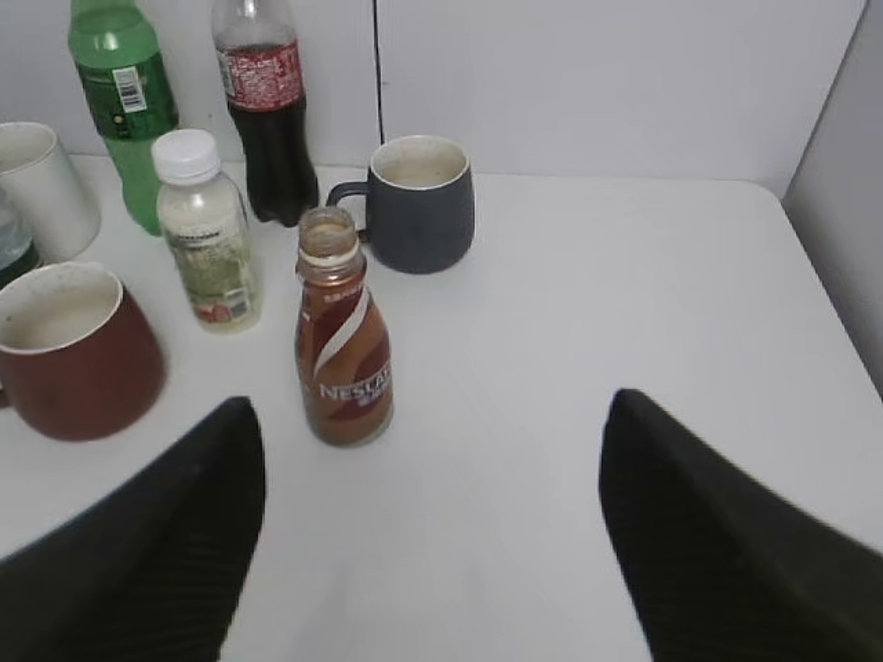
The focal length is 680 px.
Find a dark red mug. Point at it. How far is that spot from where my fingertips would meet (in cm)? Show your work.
Where the fingertips would meet: at (437, 447), depth ≈ 12.1 cm
Dark red mug: at (80, 355), depth ≈ 37.5 cm
Ahead = object depth - fingertip depth = 37.5 - 12.1 = 25.4 cm
Right of the fingertips ≈ -19.9 cm
Down from the fingertips ≈ 0.2 cm
Total distance = sqrt(ahead^2 + right^2 + down^2) = sqrt(25.4^2 + (-19.9)^2 + 0.2^2) = 32.3 cm
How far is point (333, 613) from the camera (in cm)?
35.2
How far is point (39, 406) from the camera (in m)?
0.390
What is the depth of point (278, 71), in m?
0.487
